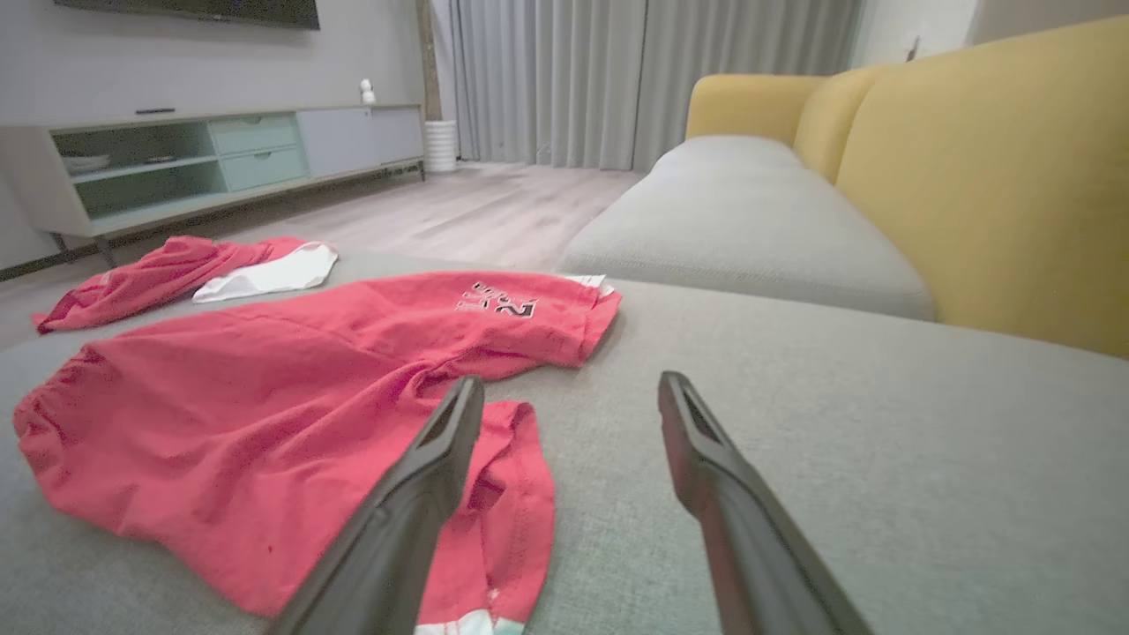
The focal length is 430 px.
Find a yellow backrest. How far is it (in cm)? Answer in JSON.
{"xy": [985, 166], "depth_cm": 56.7}
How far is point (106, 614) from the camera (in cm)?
18.1
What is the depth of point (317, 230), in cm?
202.3
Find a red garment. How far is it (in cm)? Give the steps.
Pixel: (135, 287)
Edges: (155, 250), (174, 298)
Apparent size = √((174 − 155)² + (298 − 250)²) = 52 px
Physical size ≈ 4.9 cm
Depth = focal length × physical size / apparent size = 430 × 4.9 / 52 = 40.5 cm
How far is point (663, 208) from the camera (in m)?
0.828
